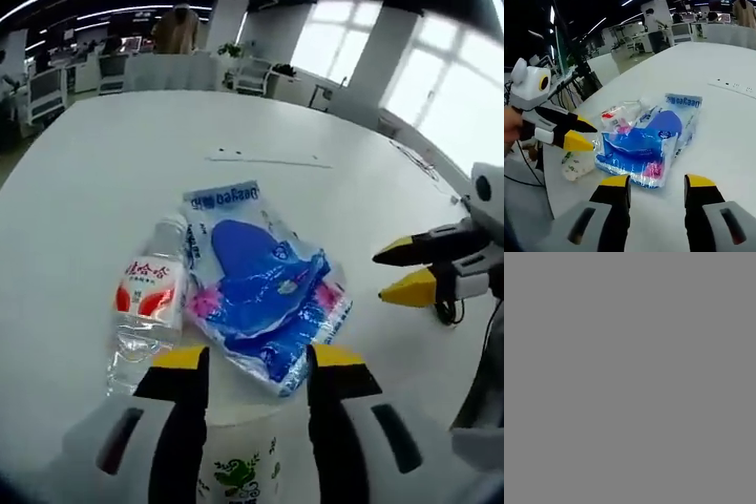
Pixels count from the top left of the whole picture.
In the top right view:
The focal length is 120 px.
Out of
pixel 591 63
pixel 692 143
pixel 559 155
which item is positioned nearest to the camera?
pixel 692 143

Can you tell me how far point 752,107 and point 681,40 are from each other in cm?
272.9

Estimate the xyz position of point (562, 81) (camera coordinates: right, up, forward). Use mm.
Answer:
(-298, 179, 442)

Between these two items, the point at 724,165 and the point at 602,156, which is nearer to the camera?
the point at 724,165

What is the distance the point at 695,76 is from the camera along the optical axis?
13.48 inches

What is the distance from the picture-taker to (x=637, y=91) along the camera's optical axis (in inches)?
16.21

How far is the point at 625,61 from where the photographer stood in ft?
12.90

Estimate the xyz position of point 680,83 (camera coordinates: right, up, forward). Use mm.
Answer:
(156, 137, 345)

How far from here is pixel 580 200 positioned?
0.21 meters

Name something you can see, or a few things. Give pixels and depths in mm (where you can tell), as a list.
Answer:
- bag (648,136): 210 mm
- cup (575,165): 219 mm
- person (745,10)

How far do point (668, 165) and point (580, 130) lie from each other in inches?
7.03

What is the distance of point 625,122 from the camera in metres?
0.28

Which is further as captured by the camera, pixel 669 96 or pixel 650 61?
pixel 650 61

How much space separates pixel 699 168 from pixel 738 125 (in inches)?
4.87

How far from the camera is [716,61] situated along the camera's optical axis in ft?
1.20

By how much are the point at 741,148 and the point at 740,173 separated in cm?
4.8

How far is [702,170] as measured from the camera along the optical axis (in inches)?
6.22

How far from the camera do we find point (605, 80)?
199.2 cm
